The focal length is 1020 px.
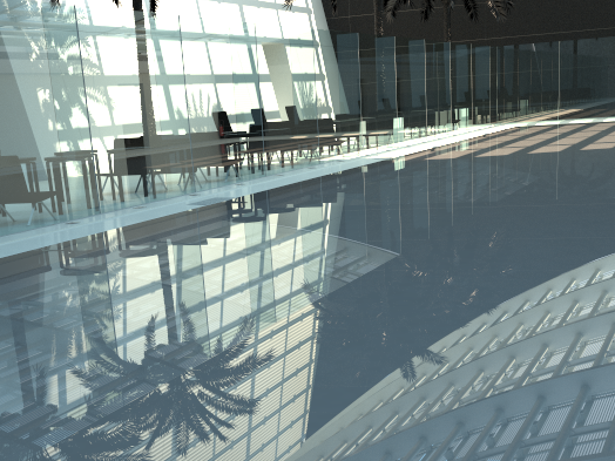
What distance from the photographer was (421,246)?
9551 mm

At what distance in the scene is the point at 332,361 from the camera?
5470 mm

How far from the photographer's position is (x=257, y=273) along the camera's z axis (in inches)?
339

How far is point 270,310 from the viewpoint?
23.0 feet

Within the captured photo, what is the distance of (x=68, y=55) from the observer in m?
13.8

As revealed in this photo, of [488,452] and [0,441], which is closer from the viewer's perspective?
[488,452]

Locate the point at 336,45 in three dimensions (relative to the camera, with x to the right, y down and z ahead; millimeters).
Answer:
(604, -3843, 23176)

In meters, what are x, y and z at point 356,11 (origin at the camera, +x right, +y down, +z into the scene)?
(1.84, -8.15, 41.80)

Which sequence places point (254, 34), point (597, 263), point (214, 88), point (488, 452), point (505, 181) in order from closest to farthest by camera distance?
1. point (488, 452)
2. point (597, 263)
3. point (505, 181)
4. point (214, 88)
5. point (254, 34)

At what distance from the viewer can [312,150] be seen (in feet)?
71.6

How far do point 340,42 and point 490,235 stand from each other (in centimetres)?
1402

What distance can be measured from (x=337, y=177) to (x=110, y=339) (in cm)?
1261

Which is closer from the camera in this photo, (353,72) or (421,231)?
(421,231)

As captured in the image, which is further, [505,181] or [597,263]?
[505,181]

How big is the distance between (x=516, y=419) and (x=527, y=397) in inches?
13.3

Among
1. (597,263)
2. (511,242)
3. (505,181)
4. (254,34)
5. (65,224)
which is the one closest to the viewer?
(597,263)

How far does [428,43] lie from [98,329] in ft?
80.5

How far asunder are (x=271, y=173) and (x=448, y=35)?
19.2m

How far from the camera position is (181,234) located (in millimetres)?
11805

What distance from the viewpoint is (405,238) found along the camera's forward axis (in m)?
10.2

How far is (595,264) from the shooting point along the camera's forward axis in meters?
8.00

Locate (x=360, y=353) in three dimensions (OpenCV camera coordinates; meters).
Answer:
(0.29, 0.67, 5.61)

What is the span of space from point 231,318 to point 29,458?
2.77 metres
